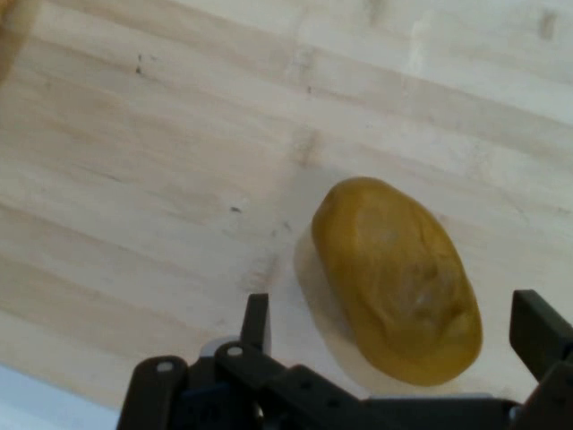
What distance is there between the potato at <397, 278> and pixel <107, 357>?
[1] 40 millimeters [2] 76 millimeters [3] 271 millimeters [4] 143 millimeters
4
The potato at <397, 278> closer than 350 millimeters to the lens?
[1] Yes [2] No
1
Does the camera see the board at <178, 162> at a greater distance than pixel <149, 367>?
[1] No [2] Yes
2
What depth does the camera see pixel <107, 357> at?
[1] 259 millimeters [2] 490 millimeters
1
